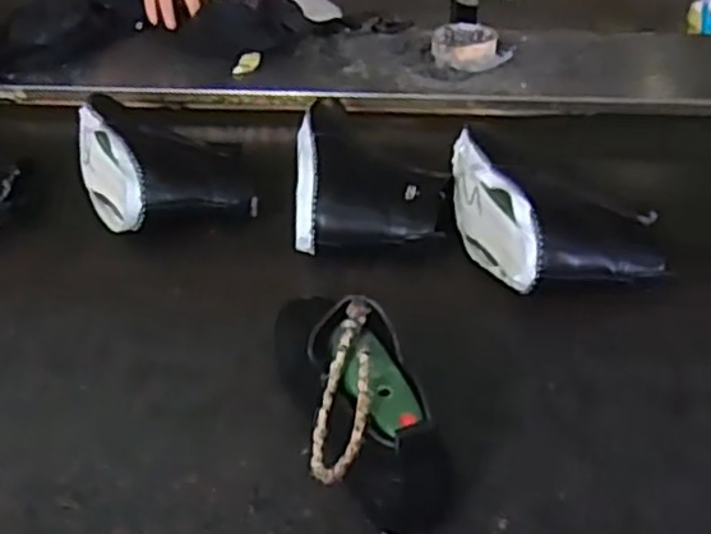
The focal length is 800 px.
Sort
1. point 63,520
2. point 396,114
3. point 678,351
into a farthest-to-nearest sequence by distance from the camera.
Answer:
point 396,114
point 678,351
point 63,520

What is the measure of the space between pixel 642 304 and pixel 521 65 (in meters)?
0.437

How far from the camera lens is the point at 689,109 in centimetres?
97.5

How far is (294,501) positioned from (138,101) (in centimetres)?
66.6

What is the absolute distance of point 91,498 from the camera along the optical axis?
1.897 ft

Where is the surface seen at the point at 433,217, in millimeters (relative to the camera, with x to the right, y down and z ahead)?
(75, -47, 766)

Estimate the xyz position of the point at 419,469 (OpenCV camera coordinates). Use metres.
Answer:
(0.041, 0.128, 0.508)

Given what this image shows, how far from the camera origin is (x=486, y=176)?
75.4 cm

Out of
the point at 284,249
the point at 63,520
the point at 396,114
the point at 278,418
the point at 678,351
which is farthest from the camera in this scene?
the point at 396,114

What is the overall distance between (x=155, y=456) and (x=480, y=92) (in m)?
0.628

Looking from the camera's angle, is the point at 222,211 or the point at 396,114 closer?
the point at 222,211

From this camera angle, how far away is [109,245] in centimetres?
81.8

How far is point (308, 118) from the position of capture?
0.852 metres

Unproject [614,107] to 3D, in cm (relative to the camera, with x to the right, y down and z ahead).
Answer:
(31.8, -19.5, 98.1)

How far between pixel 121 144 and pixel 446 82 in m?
0.429

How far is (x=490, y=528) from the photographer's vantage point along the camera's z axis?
542 mm

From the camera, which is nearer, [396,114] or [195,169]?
[195,169]

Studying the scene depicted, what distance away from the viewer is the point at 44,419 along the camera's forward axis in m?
0.640

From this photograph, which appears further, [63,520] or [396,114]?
[396,114]

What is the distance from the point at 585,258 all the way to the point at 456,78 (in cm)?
41.7

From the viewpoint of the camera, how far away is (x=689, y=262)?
2.495 ft

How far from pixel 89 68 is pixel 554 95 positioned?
2.056 feet

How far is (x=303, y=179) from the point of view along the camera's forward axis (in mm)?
776
